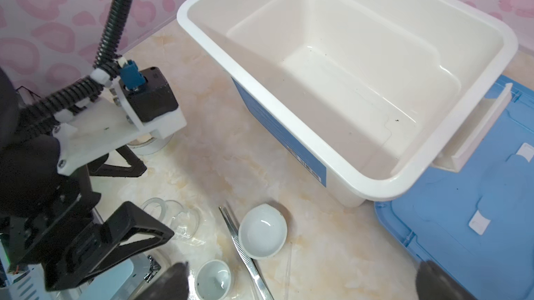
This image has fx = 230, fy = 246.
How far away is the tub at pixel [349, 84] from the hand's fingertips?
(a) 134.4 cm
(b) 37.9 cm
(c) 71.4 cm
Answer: b
